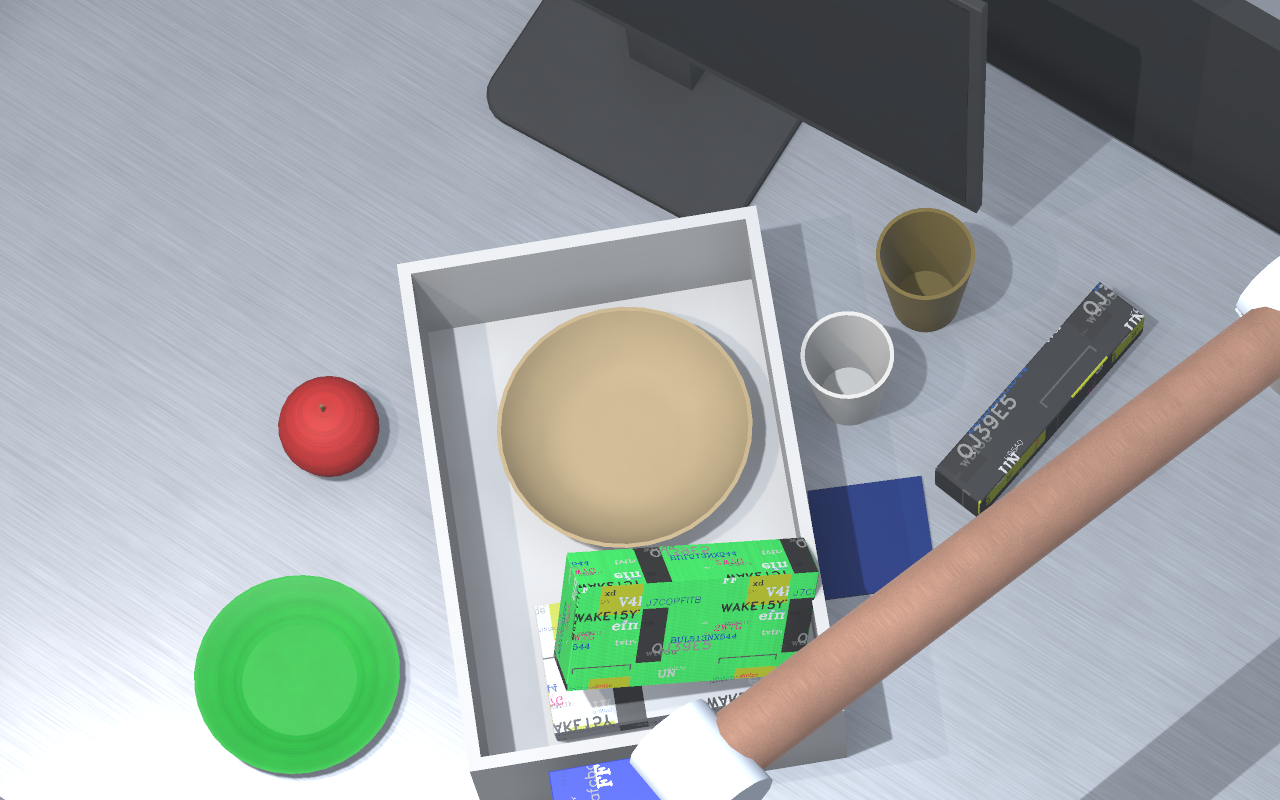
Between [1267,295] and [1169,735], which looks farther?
[1169,735]

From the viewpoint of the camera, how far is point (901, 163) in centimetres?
323.3

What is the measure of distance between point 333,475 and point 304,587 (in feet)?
0.276

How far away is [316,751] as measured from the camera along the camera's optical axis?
3.208m

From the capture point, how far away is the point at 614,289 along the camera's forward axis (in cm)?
330.1

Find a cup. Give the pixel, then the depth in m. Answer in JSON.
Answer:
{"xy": [925, 266], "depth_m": 3.310}

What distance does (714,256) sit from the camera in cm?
327.1

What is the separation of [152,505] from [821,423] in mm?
493

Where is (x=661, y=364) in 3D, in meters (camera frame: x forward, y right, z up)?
(3.293, 0.016, 0.026)

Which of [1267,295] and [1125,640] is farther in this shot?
[1125,640]

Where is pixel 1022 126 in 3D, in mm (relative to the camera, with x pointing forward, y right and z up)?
(3355, 285, 204)

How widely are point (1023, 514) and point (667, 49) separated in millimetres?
735

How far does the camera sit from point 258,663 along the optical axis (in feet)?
10.639

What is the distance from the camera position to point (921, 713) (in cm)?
320.5

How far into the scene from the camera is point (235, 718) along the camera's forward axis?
3.223 meters

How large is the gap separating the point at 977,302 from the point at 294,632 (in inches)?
21.85

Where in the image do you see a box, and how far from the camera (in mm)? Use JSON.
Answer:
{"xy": [1039, 400], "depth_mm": 3242}

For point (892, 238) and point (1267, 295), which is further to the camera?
point (892, 238)

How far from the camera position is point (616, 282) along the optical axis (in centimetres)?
328.9
